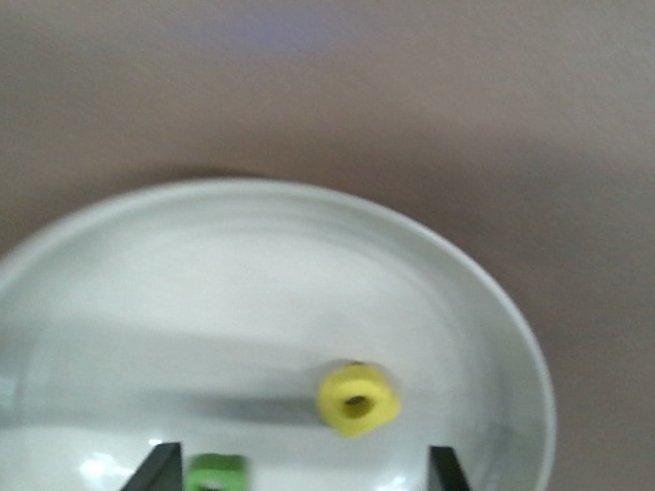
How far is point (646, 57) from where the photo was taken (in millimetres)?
161

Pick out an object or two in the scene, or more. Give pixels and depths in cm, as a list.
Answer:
- beige plate [494, 315]: 16.3 cm

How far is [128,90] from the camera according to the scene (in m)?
0.156

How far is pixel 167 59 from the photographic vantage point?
154 mm

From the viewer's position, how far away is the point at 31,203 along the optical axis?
0.539 feet

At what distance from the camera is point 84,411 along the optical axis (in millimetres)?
182

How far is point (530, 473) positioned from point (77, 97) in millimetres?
189

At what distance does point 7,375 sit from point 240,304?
3.00 inches

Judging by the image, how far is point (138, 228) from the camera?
0.154 meters

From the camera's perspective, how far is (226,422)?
0.620 ft

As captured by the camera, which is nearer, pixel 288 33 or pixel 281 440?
pixel 288 33

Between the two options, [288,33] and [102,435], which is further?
[102,435]

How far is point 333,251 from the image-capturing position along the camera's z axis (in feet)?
0.545

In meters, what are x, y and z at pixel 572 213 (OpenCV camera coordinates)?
(0.082, -0.011, 0.175)

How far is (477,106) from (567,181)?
4.0 cm

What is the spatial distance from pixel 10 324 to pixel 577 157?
0.182 meters

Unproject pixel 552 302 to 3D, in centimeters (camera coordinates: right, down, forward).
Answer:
(8.0, 2.0, 18.6)
